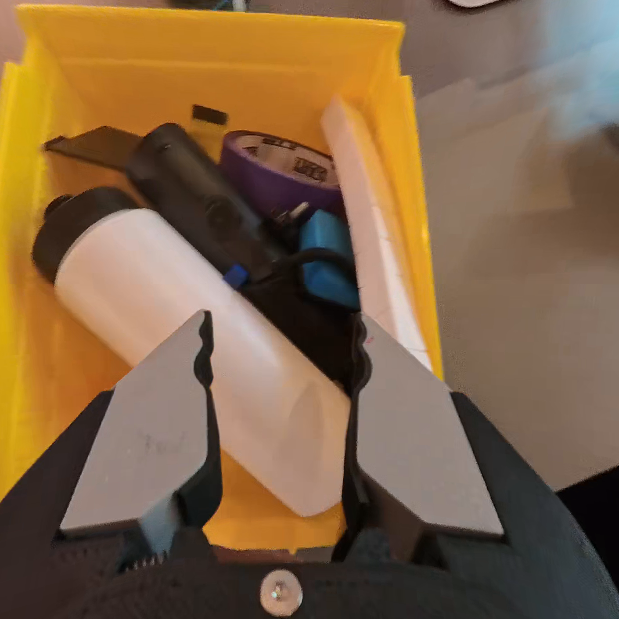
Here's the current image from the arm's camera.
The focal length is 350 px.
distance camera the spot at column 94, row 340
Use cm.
22.2 cm
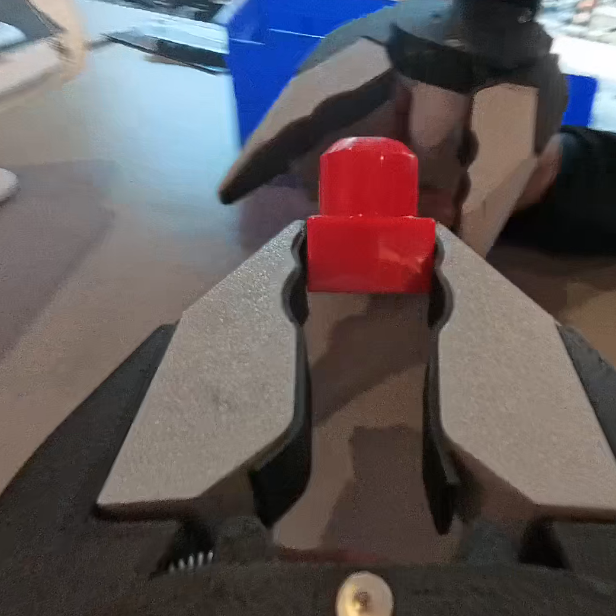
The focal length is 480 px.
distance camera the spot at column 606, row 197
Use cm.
29.5 cm
